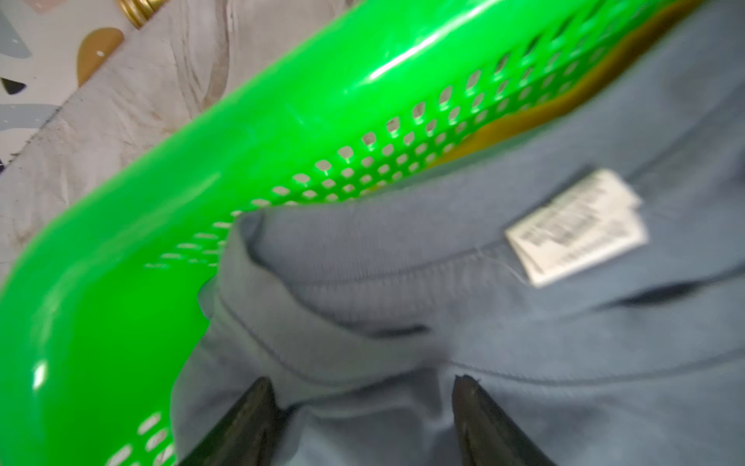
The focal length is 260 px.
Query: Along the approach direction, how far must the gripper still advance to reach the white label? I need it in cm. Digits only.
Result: 0.5
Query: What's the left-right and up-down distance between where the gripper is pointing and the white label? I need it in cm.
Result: 6.2 right, 5.8 up
